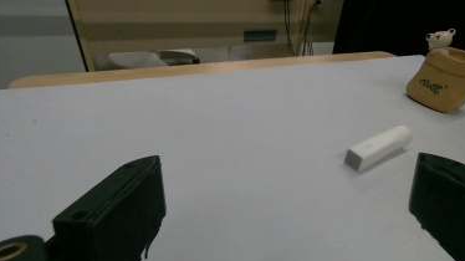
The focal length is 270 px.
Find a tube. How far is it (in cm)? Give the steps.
Position in the image: (378, 147)
Edges: (371, 136), (383, 158)
Apparent size = √((383 − 371)² + (158 − 136)²) = 25 px
Actual size ≈ 2.6 cm
Distance = focal length × actual size ÷ apparent size = 270 × 2.6 ÷ 25 = 28.1 cm
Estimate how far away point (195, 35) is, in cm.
138.2
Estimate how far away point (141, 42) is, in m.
1.284
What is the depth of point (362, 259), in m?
0.190
